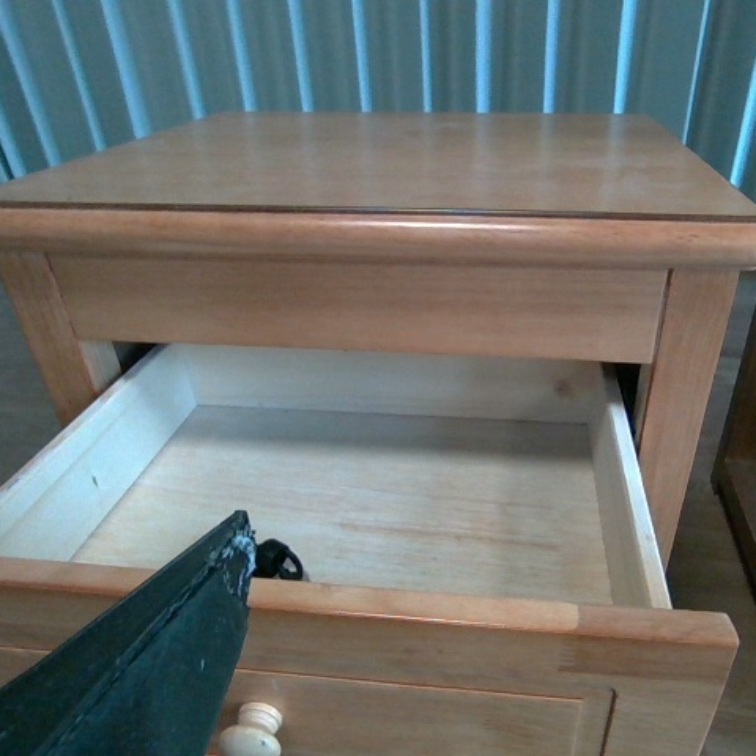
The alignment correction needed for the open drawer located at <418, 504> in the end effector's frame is 30 mm to the left and 218 mm down.
